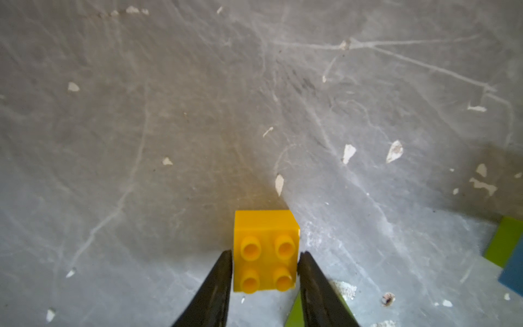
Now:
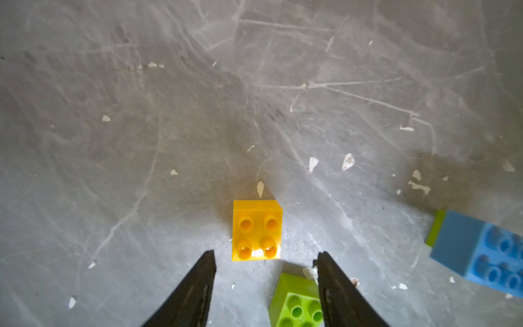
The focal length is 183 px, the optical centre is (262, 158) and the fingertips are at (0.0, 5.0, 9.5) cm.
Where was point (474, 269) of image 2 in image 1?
out of view
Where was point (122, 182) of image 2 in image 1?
[101, 173]
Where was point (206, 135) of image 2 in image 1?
[209, 112]
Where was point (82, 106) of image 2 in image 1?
[39, 69]
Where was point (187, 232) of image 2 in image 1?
[186, 236]
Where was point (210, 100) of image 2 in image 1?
[213, 63]
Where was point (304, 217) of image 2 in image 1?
[334, 221]
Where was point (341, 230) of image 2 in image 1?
[378, 237]
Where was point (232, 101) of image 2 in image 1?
[244, 65]
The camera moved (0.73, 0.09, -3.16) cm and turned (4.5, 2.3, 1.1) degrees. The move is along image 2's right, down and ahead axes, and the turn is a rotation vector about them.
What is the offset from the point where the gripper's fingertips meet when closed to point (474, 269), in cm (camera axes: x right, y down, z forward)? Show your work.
Match in image 1: out of view, so can't triangulate
Estimated depth ≈ 12.1 cm
Right of the camera ≈ 14.0 cm
Down from the camera ≈ 6.9 cm
From the fingertips = (right, down, depth) - fingertips = (14.0, 6.9, 12.1) - (0.0, 5.0, 9.5) = (14.0, 1.9, 2.6) cm
Would closing now pinch that exact spot? no
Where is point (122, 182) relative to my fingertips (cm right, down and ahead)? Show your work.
Match in image 1: (101, 173)
Lens distortion: small
With the camera's turn undone = (101, 173) rotated by (-4.5, -2.3, -1.1) degrees = (86, 192)
Disparity in x = 86 - 122 = -36 px
Pixels from centre = 86 - 262 = -176 px
Depth = (focal length · move right - pixels from centre · move ahead) / disparity = (183 · 0.73 - (-176) · (-3.16)) / (-36) = (133.59 - 556.16) / (-36) = -422.57 / (-36) = 11.7 cm
Right of the camera = (x - centre x) · depth / focal length = (122 - 262) · 11.7 / 183 = -9.0 cm
Down from the camera = (y - centre y) · depth / focal length = (182 - 158) · 11.7 / 183 = 1.5 cm
From the fingertips = (right, down, depth) - fingertips = (-9.0, 1.5, 11.7) - (0.0, 5.0, 9.5) = (-9.0, -3.5, 2.2) cm
Would closing now pinch that exact spot? no
